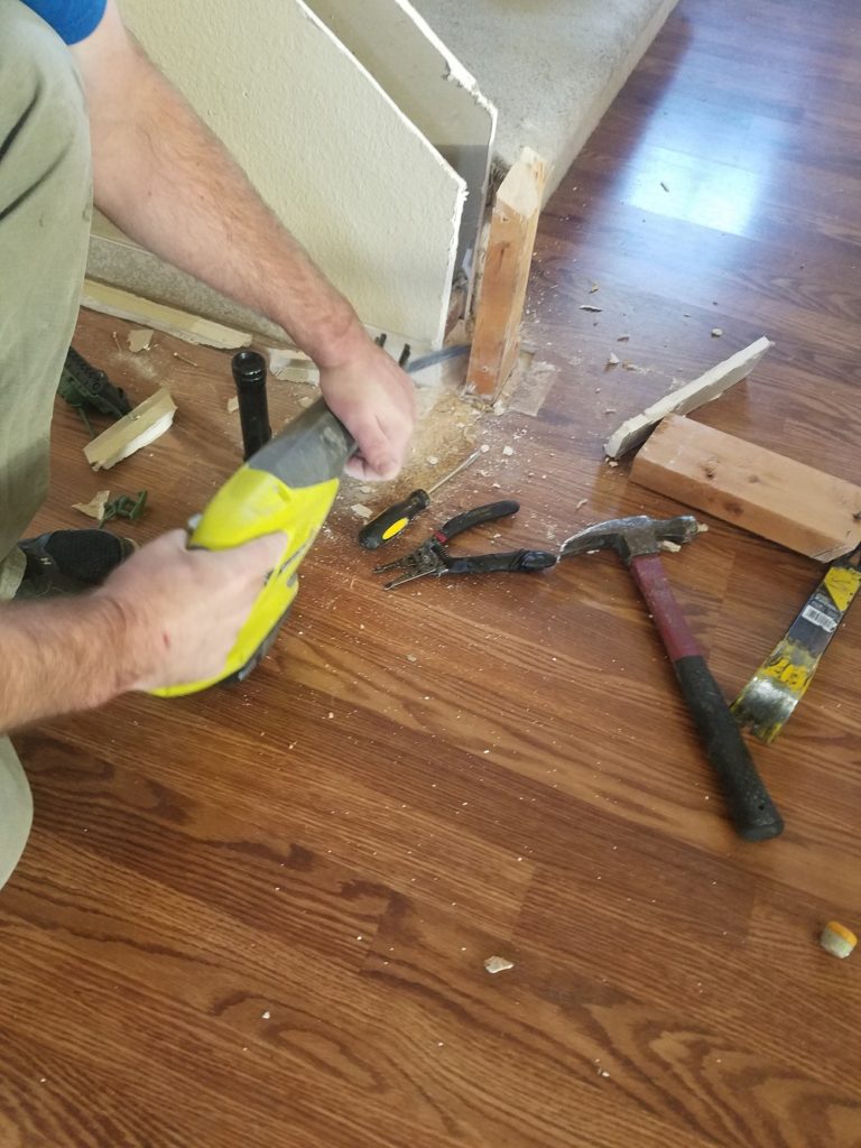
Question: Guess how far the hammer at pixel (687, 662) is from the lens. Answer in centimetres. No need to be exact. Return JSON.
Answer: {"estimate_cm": 114}

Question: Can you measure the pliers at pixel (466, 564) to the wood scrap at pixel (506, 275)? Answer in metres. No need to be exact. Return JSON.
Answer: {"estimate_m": 0.31}

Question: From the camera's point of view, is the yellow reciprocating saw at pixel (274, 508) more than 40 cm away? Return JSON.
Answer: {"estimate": true}

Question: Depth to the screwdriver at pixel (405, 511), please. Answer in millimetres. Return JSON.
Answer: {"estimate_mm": 1214}

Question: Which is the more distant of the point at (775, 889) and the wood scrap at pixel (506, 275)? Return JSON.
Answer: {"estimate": "wood scrap at pixel (506, 275)"}

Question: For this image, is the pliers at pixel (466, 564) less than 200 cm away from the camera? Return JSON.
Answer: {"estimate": true}

